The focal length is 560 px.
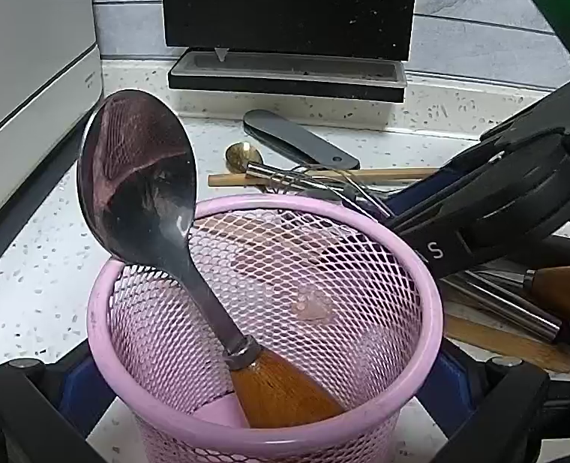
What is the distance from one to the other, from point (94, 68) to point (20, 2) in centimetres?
10.4

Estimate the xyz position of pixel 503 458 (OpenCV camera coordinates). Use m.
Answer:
(0.032, 0.033, 0.071)

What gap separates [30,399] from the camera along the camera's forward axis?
82mm

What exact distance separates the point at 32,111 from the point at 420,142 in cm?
24.5

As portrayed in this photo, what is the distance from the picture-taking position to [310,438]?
99mm

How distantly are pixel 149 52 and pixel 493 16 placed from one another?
23.6 cm

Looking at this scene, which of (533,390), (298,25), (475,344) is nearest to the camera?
(533,390)

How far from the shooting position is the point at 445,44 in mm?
345

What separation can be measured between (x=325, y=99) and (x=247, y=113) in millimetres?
55

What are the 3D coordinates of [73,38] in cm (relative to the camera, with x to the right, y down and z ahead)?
(-13.3, -12.0, 31.7)

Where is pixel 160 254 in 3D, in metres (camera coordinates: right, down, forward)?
(-0.031, 0.006, 0.137)

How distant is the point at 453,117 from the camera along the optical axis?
364 mm

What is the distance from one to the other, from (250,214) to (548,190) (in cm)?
8.8

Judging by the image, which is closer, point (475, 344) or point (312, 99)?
point (475, 344)

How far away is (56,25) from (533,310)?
0.298 metres

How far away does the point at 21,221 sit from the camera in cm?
28.1

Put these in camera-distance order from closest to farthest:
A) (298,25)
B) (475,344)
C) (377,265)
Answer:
(377,265), (475,344), (298,25)

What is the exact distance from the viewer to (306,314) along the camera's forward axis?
16.4cm

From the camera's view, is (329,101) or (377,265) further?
(329,101)

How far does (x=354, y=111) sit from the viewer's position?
367mm

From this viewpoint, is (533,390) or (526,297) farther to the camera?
(526,297)

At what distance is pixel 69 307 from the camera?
23.9cm

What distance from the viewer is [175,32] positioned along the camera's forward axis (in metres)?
0.320
